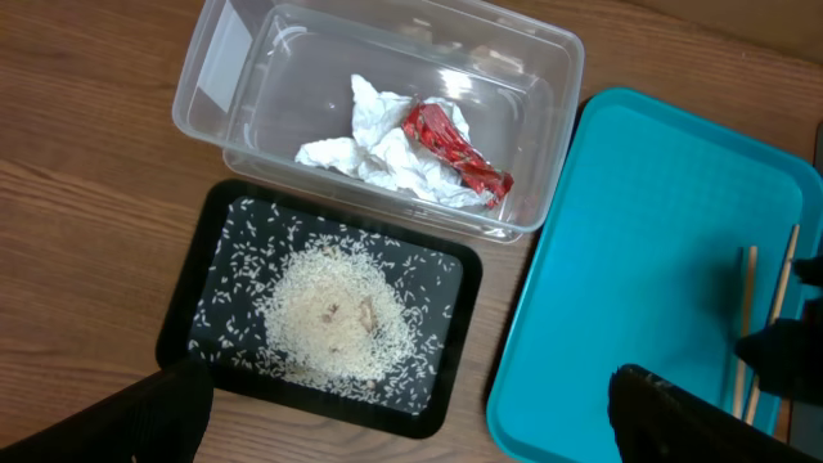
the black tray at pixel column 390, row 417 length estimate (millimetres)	285
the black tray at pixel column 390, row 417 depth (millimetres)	418
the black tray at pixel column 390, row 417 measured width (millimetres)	199
